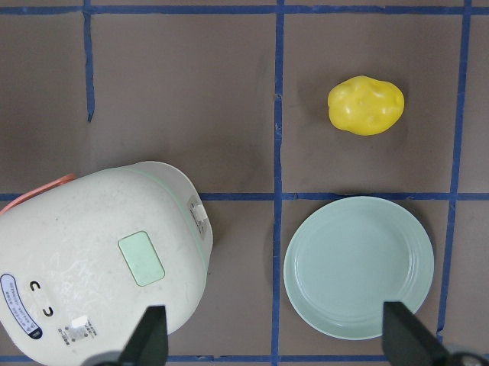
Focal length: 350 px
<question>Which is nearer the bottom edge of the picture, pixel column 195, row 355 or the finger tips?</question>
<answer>Pixel column 195, row 355.</answer>
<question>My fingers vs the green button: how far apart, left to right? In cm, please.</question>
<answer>Left by 10.5 centimeters.</answer>
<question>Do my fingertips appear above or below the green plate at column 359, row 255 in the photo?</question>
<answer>Below.</answer>
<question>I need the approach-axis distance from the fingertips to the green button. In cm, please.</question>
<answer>13.8 centimeters.</answer>
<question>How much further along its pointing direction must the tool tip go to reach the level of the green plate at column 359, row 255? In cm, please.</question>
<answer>32.5 centimeters.</answer>
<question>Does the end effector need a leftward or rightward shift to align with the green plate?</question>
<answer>Right.</answer>
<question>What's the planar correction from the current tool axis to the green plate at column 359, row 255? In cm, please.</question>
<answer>Right by 14.4 centimeters and down by 7.3 centimeters.</answer>
